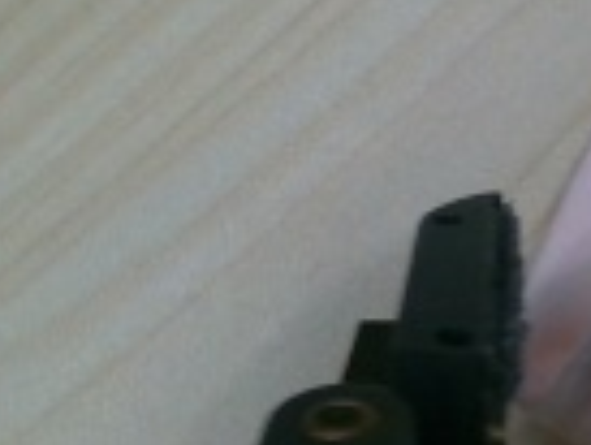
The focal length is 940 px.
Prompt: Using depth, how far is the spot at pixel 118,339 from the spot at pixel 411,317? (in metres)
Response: Approximately 0.067 meters.

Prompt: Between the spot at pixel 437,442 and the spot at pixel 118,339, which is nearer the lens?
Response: The spot at pixel 437,442.

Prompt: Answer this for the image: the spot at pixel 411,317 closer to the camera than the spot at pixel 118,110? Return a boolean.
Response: True

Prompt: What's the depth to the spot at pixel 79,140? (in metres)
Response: Approximately 0.150 meters.

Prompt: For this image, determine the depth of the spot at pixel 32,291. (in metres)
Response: Approximately 0.144 meters.

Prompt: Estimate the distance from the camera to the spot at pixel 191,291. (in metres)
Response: Approximately 0.139 meters.

